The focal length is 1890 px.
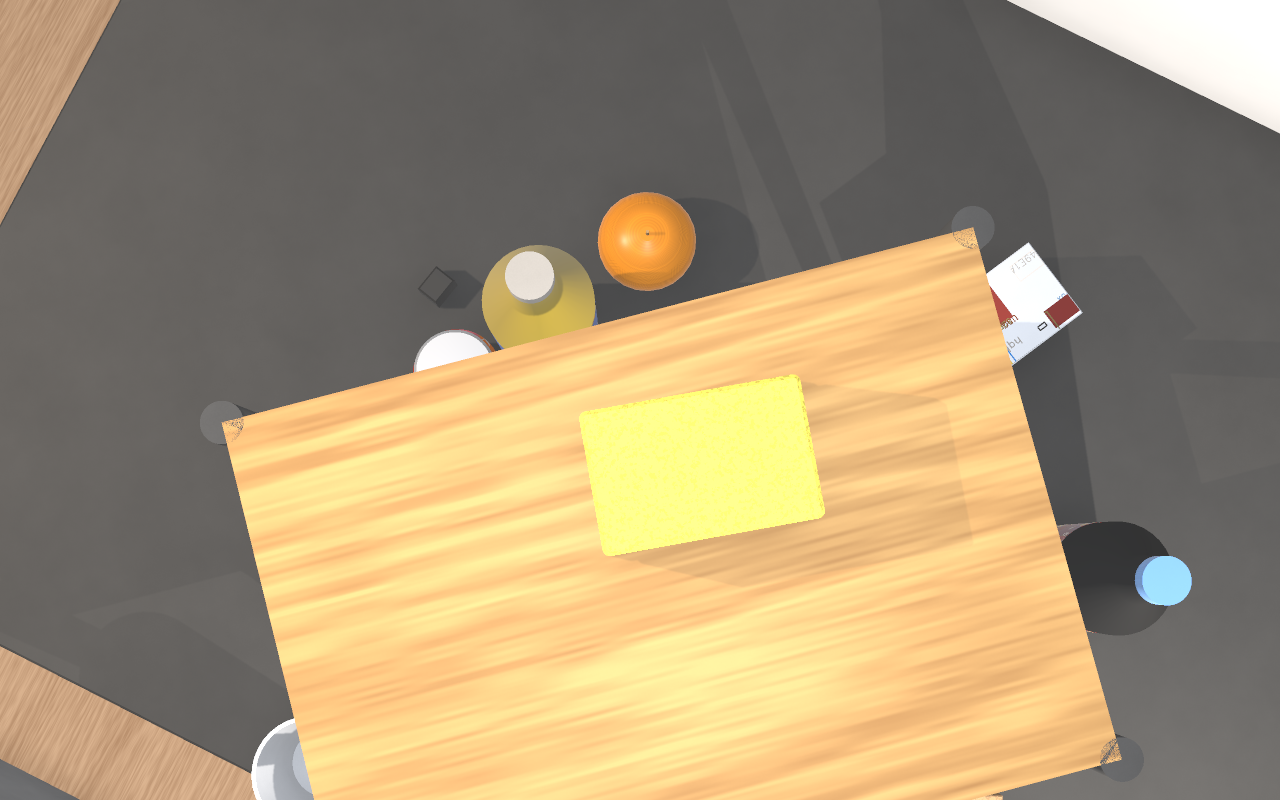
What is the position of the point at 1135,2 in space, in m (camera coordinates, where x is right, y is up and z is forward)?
(0.359, 0.288, 1.369)

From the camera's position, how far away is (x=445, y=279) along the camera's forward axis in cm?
143.5

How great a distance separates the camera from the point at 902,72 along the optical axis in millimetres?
1477

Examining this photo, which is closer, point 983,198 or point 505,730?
point 505,730

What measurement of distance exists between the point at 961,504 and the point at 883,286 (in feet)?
0.374

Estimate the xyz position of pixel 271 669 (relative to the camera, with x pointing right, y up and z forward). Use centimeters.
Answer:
(-28.0, -20.5, 143.6)

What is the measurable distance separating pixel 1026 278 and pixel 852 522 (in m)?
0.514

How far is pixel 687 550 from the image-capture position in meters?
0.926

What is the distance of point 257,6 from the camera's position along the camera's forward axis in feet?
4.849

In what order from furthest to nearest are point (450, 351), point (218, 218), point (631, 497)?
point (218, 218) → point (450, 351) → point (631, 497)

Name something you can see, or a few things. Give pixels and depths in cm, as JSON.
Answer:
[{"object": "block", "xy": [437, 286], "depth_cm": 143.4}, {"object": "bottle", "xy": [537, 296], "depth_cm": 115.7}]

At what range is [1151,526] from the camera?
4.756ft

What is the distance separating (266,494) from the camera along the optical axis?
92.7 cm

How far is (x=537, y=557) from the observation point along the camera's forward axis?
925 millimetres

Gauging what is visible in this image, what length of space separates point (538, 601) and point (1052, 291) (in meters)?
0.607

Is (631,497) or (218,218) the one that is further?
(218,218)

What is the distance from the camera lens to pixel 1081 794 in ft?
4.700

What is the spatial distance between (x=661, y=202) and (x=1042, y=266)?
284 millimetres
